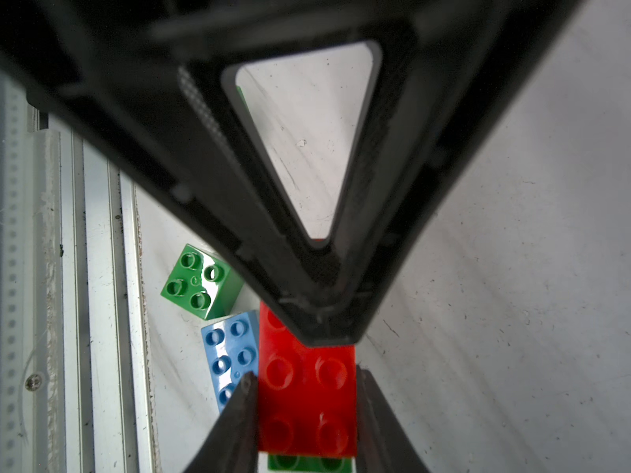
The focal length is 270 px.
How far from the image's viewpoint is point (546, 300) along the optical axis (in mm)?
185

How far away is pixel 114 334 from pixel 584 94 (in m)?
0.393

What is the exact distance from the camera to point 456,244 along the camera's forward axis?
0.632 feet

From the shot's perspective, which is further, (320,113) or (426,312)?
(320,113)

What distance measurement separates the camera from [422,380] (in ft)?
0.573

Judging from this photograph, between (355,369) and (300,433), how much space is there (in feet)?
0.080

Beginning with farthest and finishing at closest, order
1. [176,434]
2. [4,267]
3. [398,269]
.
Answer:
[4,267]
[176,434]
[398,269]

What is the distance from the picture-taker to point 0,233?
0.197 metres

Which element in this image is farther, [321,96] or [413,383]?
[321,96]

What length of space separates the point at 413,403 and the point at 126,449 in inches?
7.43

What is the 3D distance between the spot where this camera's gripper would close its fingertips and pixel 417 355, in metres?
0.111

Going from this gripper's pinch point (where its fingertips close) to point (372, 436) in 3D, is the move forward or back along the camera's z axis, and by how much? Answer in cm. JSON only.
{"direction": "back", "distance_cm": 2.7}

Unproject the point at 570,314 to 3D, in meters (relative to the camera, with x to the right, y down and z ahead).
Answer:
(0.169, 0.048, 0.183)

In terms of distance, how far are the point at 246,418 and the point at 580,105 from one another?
0.987 ft

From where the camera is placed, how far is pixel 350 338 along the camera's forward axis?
63 mm

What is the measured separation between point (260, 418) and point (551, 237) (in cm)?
22.1

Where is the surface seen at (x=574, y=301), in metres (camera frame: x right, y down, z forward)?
(0.173, 0.041, 0.184)

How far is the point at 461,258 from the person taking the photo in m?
0.191

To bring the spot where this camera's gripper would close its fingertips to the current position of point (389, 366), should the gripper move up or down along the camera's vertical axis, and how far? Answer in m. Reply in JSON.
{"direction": "down", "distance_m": 0.029}

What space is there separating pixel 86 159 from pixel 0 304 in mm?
118

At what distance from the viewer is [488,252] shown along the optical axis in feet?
0.628

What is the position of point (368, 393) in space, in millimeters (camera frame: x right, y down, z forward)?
(16, 44, 81)

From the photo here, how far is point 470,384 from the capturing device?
0.174 metres

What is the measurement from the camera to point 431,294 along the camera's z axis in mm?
186

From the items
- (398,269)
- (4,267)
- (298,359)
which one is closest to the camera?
(398,269)

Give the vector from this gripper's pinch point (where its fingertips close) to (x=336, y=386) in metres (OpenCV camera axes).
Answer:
(0.010, -0.007, -0.012)
